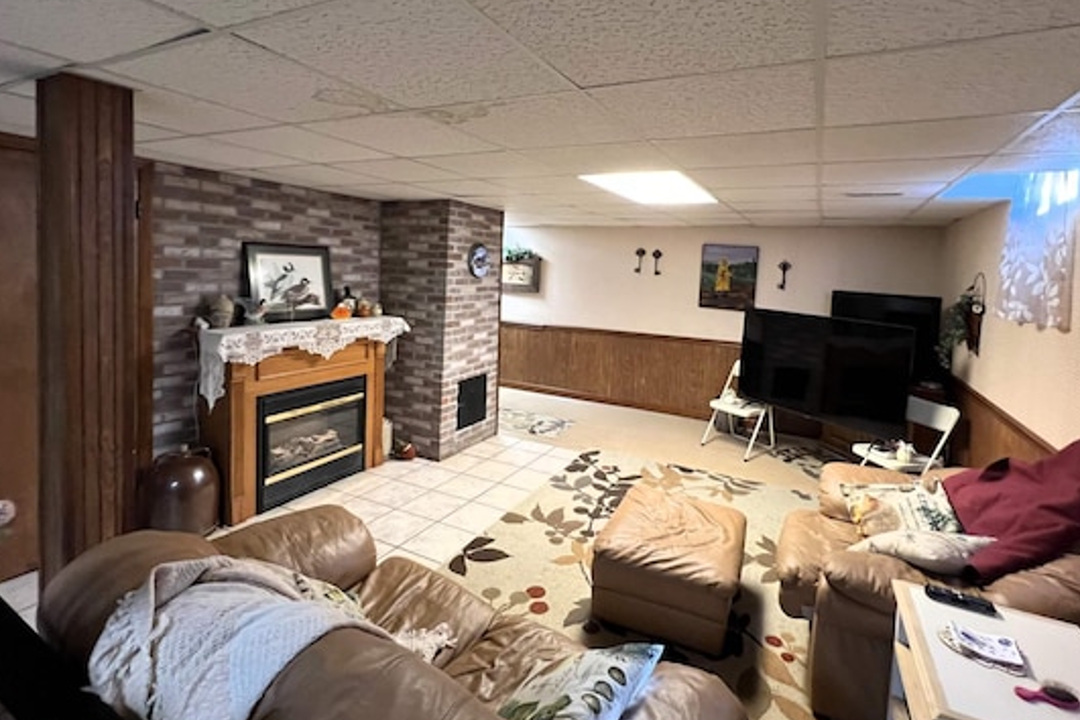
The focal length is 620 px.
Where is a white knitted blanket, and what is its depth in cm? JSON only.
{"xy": [210, 647], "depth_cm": 138.0}
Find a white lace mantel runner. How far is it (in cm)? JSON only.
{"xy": [285, 340], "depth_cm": 349.5}
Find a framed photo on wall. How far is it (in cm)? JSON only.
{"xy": [287, 279], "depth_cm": 384.9}
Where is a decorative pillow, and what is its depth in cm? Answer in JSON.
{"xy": [582, 696], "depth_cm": 155.7}
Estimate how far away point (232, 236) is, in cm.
357.0
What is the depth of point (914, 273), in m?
4.97
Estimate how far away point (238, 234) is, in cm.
360.0
